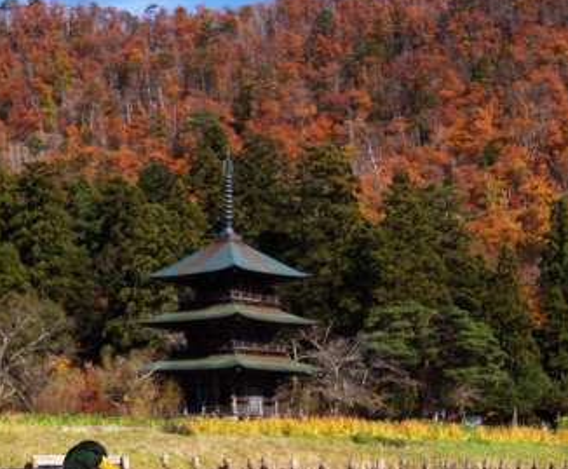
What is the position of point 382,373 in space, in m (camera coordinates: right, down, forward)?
(3.75, 5.31, 49.23)

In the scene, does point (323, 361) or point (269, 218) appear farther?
point (269, 218)

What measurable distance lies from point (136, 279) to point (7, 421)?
19.1 m

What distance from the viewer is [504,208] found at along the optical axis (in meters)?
69.7

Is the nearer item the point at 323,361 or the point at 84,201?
the point at 323,361

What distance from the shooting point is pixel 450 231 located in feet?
187

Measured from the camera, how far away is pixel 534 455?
108ft

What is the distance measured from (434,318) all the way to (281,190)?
15.5 meters

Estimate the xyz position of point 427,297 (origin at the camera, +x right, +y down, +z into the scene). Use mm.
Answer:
(5629, 2460, 50659)

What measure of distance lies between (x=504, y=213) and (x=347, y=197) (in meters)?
12.7

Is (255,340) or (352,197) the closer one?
(255,340)

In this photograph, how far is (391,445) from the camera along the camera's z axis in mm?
33195

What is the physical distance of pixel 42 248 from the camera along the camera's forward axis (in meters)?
54.5

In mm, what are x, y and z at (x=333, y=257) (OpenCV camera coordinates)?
(2120, 971, 55254)

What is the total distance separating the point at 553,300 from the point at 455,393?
8.90 m

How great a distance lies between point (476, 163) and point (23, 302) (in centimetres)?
3789

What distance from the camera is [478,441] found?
3549cm

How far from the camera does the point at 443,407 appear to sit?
50136 millimetres

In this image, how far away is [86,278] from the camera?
55123mm

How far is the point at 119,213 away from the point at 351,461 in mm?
27431

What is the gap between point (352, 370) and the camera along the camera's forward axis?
47.9 m
